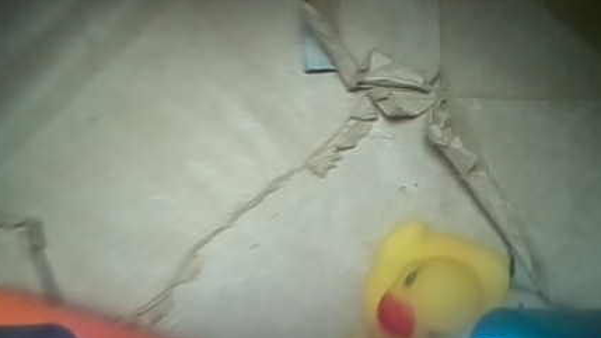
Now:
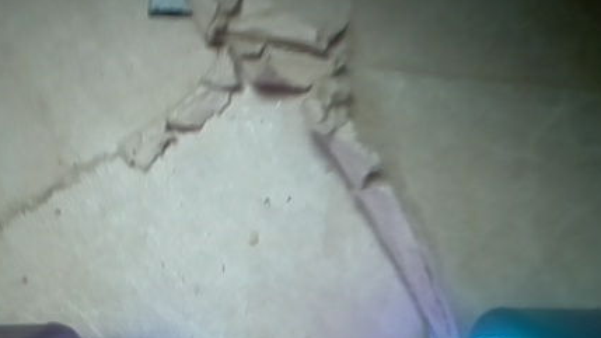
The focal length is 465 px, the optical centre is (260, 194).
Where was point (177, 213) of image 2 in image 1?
[348, 200]
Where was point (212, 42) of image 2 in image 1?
[352, 89]
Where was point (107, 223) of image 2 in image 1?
[304, 211]
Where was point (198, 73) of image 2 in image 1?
[346, 111]
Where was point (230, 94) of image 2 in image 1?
[371, 123]
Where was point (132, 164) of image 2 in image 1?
[314, 173]
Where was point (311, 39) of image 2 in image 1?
[420, 83]
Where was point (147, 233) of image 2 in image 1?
[331, 214]
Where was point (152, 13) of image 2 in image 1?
[307, 71]
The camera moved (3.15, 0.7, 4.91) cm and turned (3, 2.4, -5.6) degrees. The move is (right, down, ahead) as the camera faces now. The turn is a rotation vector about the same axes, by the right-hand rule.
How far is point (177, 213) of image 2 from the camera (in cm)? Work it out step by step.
Match in image 1: (348, 200)
Lens distortion: small
Corrected for the turn = (348, 200) rotated by (-3, -2.4, 5.6) degrees = (326, 232)
Parallax in x = 326 − 177 = 149 px
Pixels from centre = 326 − 260 = 66 px
Depth = (focal length × move right − pixels from centre × move ahead) / parallax = (465 × 3.15 − 66 × 4.91) / 149 = (1464.75 − 324.06) / 149 = 1140.69 / 149 = 7.7 cm
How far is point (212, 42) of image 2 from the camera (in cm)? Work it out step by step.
Match in image 1: (352, 89)
Lens distortion: small
Corrected for the turn = (352, 89) rotated by (-3, -2.4, 5.6) degrees = (340, 123)
Parallax in x = 340 − 212 = 128 px
Pixels from centre = 340 − 260 = 80 px
Depth = (focal length × move right − pixels from centre × move ahead) / parallax = (465 × 3.15 − 80 × 4.91) / 128 = (1464.75 − 392.8) / 128 = 1071.95 / 128 = 8.4 cm
